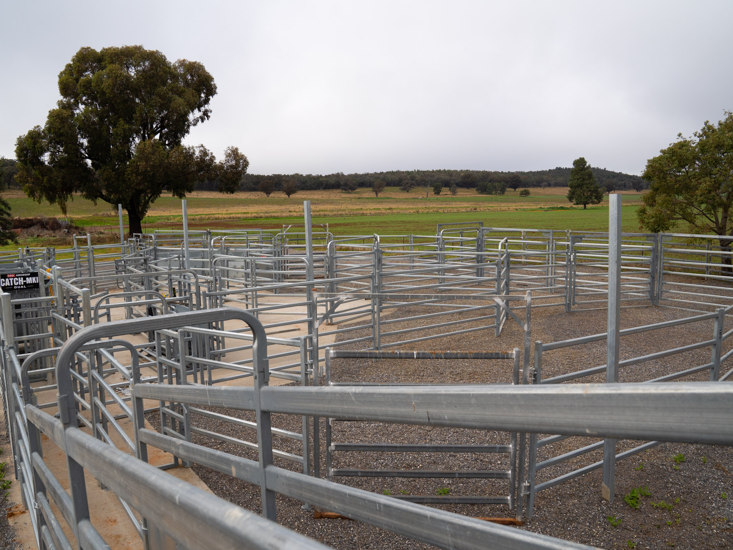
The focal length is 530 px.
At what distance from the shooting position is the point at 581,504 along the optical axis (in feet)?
14.5

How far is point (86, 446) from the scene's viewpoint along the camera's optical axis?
1238mm

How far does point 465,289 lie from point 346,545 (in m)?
8.93

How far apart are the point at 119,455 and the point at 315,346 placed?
402 cm

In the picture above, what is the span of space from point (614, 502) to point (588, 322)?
7975mm

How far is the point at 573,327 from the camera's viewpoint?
37.1 ft

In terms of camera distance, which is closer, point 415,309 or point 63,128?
point 415,309

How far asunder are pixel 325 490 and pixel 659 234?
14.2 meters

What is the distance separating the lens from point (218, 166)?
29382 mm

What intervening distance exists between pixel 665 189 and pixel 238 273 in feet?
49.9

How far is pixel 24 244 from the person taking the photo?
36536mm

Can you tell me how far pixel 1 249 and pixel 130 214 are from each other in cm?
1077

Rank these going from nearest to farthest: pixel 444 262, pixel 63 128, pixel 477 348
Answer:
pixel 477 348, pixel 444 262, pixel 63 128

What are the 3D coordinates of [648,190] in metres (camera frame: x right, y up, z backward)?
(10.65, 3.18, -20.54)

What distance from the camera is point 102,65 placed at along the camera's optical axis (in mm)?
28477

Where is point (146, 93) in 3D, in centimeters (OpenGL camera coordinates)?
(-1199, 987, -2863)

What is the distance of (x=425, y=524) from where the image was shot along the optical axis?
98 cm

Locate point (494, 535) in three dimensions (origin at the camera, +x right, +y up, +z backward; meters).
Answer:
(0.20, -0.41, -0.85)

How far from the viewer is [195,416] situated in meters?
6.28

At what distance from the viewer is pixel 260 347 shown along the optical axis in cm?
158

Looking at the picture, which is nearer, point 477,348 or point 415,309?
point 477,348

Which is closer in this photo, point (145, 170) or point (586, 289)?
point (586, 289)

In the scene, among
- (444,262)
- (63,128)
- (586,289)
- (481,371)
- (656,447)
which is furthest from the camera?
(63,128)
